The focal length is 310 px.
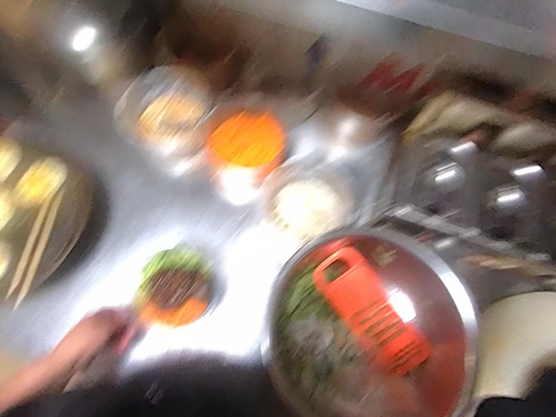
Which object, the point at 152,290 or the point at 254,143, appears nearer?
the point at 152,290

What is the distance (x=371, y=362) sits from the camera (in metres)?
0.564

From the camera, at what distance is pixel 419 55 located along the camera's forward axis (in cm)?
68.6

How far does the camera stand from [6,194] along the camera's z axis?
0.575m

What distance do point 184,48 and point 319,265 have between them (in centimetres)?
59.4

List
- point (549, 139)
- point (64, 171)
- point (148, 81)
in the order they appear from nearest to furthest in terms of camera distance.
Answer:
1. point (549, 139)
2. point (64, 171)
3. point (148, 81)

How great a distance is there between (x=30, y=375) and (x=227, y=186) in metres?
0.435

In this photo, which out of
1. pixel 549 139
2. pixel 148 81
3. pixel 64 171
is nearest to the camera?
pixel 549 139

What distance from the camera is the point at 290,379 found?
522mm

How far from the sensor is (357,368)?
56.5 centimetres

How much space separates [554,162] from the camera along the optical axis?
1.797ft

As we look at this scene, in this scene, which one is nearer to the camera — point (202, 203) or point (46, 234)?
point (46, 234)

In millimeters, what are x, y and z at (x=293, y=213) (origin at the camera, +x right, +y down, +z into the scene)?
(34, 10, 669)

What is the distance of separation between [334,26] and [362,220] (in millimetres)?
429

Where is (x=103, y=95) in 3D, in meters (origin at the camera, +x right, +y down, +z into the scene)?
(-0.397, -0.256, 0.714)

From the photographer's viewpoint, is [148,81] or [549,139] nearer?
[549,139]

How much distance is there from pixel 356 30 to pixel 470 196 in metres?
0.434

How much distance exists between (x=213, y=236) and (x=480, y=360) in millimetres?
517

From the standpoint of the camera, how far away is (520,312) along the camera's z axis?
56.7 cm

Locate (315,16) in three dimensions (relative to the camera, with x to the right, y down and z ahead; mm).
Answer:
(80, -411, 672)

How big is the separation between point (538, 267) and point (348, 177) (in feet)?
1.204

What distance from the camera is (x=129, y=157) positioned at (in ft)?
2.248

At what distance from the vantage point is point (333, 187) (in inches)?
26.83
